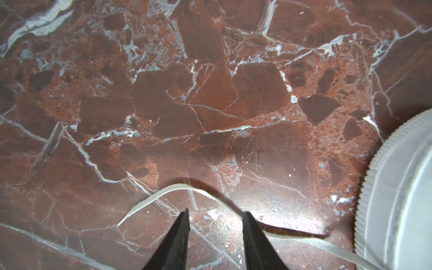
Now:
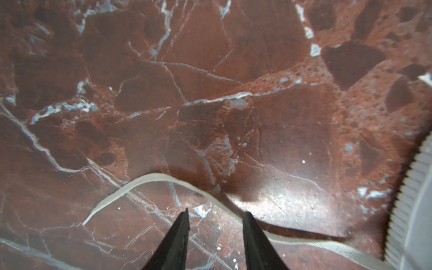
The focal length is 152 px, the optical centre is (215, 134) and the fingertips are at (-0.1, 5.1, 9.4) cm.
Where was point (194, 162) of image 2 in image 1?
[209, 175]
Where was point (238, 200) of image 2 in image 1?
[242, 205]
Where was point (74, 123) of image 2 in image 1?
[120, 145]
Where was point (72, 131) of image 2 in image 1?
[117, 151]
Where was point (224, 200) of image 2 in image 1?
[231, 205]
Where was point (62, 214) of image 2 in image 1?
[100, 217]
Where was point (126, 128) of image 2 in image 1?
[159, 149]
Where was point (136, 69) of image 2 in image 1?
[170, 108]
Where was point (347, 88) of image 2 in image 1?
[317, 124]
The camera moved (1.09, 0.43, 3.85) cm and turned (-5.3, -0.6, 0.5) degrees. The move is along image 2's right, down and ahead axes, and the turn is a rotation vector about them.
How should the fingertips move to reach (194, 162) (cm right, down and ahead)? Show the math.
In image 1: (209, 175)
Lens distortion: small
Without the rotation = (209, 175) rotated by (5.3, 0.6, -0.5) degrees = (211, 160)
Disparity in x = 211 − 194 = 17 px
Pixels from centre = 211 − 215 = -4 px
Depth = (focal length × move right − pixels from centre × move ahead) / disparity = (152 × 1.09 − (-4) × 3.85) / 17 = (165.68 − (-15.4)) / 17 = 181.08 / 17 = 10.7 cm
Right of the camera ≈ -1.5 cm
Down from the camera ≈ 1.8 cm
From the fingertips = (right, down, depth) − fingertips = (-1.5, 1.8, 10.7) − (-0.1, 5.1, 9.4) = (-1.4, -3.3, 1.3) cm
Would closing now pinch that exact spot? no
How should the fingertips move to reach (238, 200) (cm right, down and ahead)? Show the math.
In image 1: (242, 205)
Lens distortion: small, but non-square pixels can throw off triangulation
Depth by eye ≈ 10.8 cm
Right of the camera ≈ 1.6 cm
Down from the camera ≈ 4.4 cm
From the fingertips = (right, down, depth) − fingertips = (1.6, 4.4, 10.8) − (-0.1, 5.1, 9.4) = (1.7, -0.7, 1.4) cm
Would closing now pinch that exact spot? no
